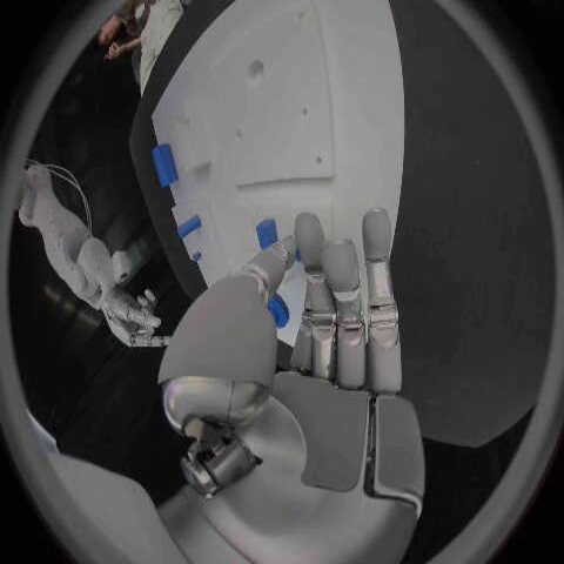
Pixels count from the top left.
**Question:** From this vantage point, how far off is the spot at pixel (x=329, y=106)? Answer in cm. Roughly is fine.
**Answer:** 8cm.

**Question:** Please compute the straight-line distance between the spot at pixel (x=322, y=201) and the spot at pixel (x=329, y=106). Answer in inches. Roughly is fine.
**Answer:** 2in.

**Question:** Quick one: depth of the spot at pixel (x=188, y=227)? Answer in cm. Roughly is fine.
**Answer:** 21cm.

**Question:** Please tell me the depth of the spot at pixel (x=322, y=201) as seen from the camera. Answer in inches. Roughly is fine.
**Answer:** 5in.

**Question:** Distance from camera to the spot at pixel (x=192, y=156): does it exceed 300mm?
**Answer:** No.

